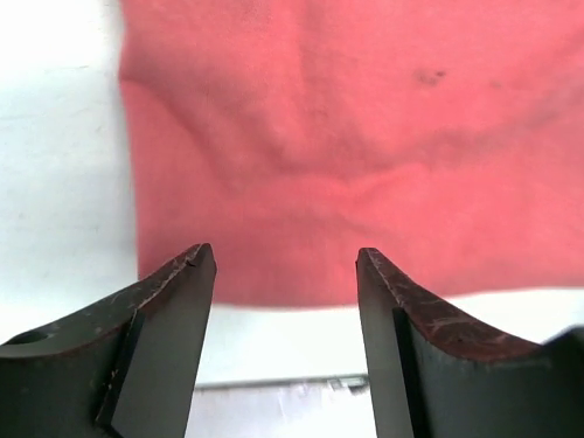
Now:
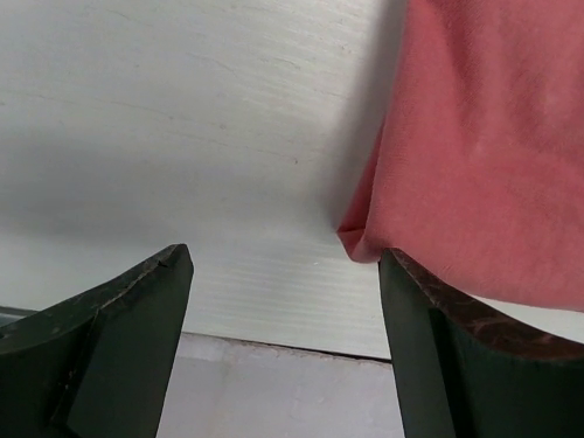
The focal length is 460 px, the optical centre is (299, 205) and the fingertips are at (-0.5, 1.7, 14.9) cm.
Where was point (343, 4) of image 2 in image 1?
[84, 96]
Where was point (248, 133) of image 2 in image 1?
[45, 216]
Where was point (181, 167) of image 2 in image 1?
[0, 257]
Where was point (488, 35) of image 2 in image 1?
[190, 95]
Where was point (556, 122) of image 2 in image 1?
[294, 146]
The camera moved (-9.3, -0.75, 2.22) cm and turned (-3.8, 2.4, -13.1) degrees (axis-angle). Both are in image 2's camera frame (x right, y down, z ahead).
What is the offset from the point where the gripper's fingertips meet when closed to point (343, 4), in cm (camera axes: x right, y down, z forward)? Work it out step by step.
In image 1: (84, 96)
Lens distortion: small
Corrected for the turn = (84, 96) rotated by (3.8, -2.4, 13.1) degrees = (91, 10)
Parallax in x = 91 - 343 = -252 px
Pixels from centre = 91 - 299 = -208 px
Depth = (focal length * move right - pixels from centre * move ahead) / parallax = (460 * (-9.3) - (-208) * 2.22) / (-252) = (-4278 - (-461.76)) / (-252) = -3816.24 / (-252) = 15.1 cm
Right of the camera = (x - centre x) * depth / focal length = (343 - 299) * 15.1 / 460 = 1.4 cm
Down from the camera = (y - centre y) * depth / focal length = (4 - 205) * 15.1 / 460 = -6.6 cm
Offset = (right, down, depth) - fingertips = (1.4, -6.6, 15.1) - (-0.5, 1.7, 14.9) = (1.9, -8.3, 0.2) cm
If I closed now, would that point be between the fingertips? no
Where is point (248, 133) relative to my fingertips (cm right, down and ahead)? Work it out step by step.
In image 1: (45, 216)
Lens distortion: small
Corrected for the turn = (45, 216) rotated by (3.8, -2.4, 13.1) degrees = (26, 124)
Parallax in x = 26 - 248 = -222 px
Pixels from centre = 26 - 299 = -273 px
Depth = (focal length * move right - pixels from centre * move ahead) / parallax = (460 * (-9.3) - (-273) * 2.22) / (-222) = (-4278 - (-606.06)) / (-222) = -3671.94 / (-222) = 16.5 cm
Right of the camera = (x - centre x) * depth / focal length = (248 - 299) * 16.5 / 460 = -1.8 cm
Down from the camera = (y - centre y) * depth / focal length = (133 - 205) * 16.5 / 460 = -2.6 cm
Offset = (right, down, depth) - fingertips = (-1.8, -2.6, 16.5) - (-0.5, 1.7, 14.9) = (-1.3, -4.3, 1.6) cm
If I closed now, would that point be between the fingertips? no
